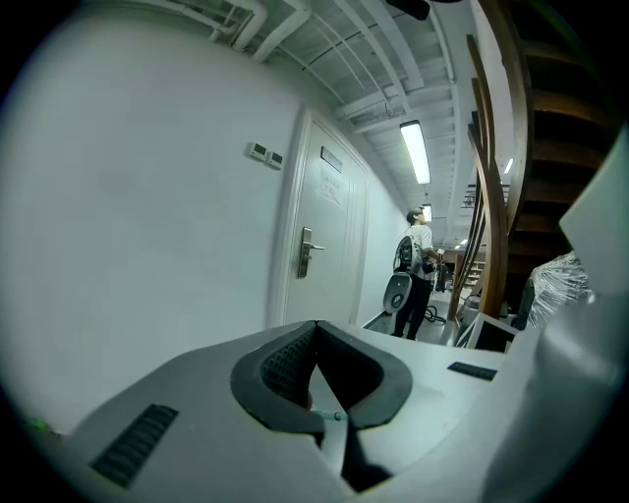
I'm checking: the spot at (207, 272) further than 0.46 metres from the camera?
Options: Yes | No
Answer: Yes
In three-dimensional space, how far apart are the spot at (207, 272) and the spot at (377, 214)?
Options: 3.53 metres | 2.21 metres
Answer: 2.21 metres
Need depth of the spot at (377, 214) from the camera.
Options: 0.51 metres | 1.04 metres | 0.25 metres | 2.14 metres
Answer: 2.14 metres
